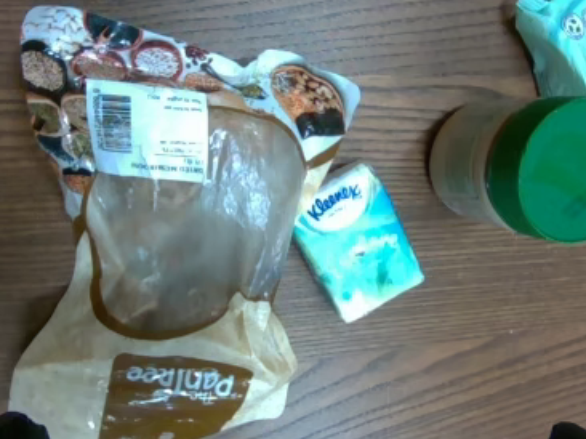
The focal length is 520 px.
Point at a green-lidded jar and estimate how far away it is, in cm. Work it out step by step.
Position in the image: (535, 161)
Endpoints: (536, 101), (536, 236)
Size in pixels = 236 - 101 = 135 px
True size ~ 6.1 cm
Distance = focal length * true size / size in pixels = 520 * 6.1 / 135 = 23.5 cm
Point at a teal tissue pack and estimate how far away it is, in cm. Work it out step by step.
Position in the image: (349, 234)
Endpoints: (323, 185), (388, 298)
Size in pixels = sqrt((388 - 323)**2 + (298 - 185)**2) = 130 px
True size ~ 7.1 cm
Distance = focal length * true size / size in pixels = 520 * 7.1 / 130 = 28.4 cm
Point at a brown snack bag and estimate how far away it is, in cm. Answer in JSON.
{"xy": [189, 138], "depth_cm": 22.0}
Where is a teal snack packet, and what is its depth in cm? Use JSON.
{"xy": [578, 26], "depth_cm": 27.8}
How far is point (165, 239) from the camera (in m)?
0.250
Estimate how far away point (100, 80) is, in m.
0.207
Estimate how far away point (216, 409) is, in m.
0.272
